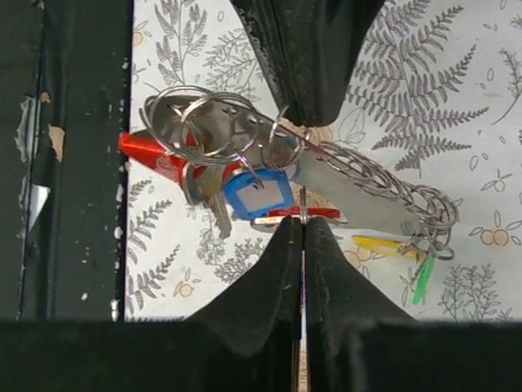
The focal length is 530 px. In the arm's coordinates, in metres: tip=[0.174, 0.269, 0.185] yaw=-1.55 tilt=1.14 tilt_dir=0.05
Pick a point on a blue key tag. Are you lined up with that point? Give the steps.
Blue key tag: at (253, 197)
Spot straight below the gripper: (329, 269)
Error right in the picture ≈ -0.016 m
Error up in the picture ≈ 0.011 m
Picture right, in the arm's axes = (cos(yaw), sin(yaw)) = (cos(-1.55), sin(-1.55)) = (0.021, -1.000)
Picture up, in the arm's axes = (-sin(yaw), cos(yaw)) = (1.000, 0.021)
Move = error right × picture right + error up × picture up = -0.016 × (0.021, -1.000) + 0.011 × (1.000, 0.021) = (0.011, 0.016) m
Goal = tip + move = (0.174, 0.269) + (0.011, 0.016) = (0.185, 0.285) m
Distance to move = √(0.011² + 0.016²) = 0.019 m
Lined up (within 0.02 m)? 0.019 < 0.02, so yes
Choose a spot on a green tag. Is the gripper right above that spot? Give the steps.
Green tag: at (430, 258)
Spot straight below the gripper: (329, 269)
Error right in the picture ≈ 0.060 m
Error up in the picture ≈ 0.006 m
Picture right, in the arm's axes = (cos(yaw), sin(yaw)) = (cos(-1.55), sin(-1.55)) = (0.021, -1.000)
Picture up, in the arm's axes = (-sin(yaw), cos(yaw)) = (1.000, 0.021)
Move = error right × picture right + error up × picture up = 0.060 × (0.021, -1.000) + 0.006 × (1.000, 0.021) = (0.007, -0.060) m
Goal = tip + move = (0.174, 0.269) + (0.007, -0.060) = (0.181, 0.209) m
Distance to move = √(0.007² + (-0.060)²) = 0.060 m
Lined up (within 0.02 m)? 0.060 ≥ 0.02, so no
